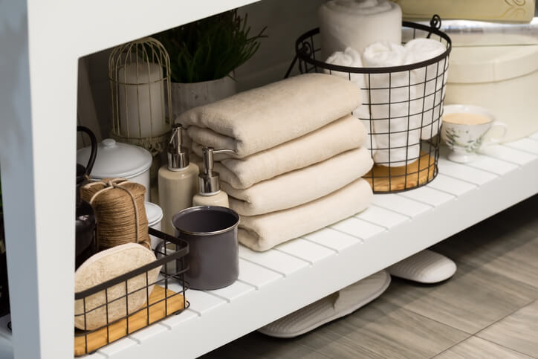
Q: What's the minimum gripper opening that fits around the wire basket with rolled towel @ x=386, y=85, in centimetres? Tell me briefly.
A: Looks like 30 cm.
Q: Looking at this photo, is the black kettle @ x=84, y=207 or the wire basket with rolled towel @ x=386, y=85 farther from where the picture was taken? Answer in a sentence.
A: The wire basket with rolled towel is further.
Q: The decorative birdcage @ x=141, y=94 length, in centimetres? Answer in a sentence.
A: I'd put the decorative birdcage @ x=141, y=94 at 23 cm.
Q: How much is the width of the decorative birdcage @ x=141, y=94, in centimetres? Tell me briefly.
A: Around 10 cm, I'd say.
